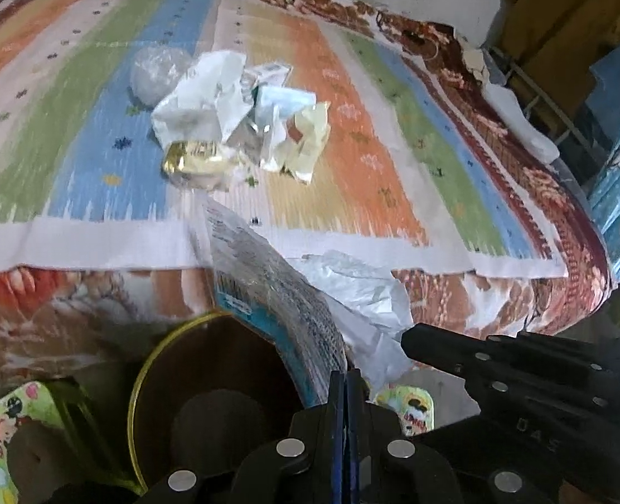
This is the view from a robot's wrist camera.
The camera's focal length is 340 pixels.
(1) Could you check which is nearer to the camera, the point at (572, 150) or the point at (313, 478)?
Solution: the point at (313, 478)
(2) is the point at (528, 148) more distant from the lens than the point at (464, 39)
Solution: no
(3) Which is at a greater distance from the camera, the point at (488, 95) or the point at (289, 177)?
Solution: the point at (488, 95)
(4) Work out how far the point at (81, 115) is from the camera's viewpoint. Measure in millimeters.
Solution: 322 millimeters
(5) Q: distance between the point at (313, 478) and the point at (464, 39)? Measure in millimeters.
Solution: 1628 millimeters
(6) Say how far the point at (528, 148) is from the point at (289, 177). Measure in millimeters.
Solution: 894 millimeters
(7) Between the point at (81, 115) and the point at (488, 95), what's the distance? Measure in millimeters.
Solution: 1234 millimeters
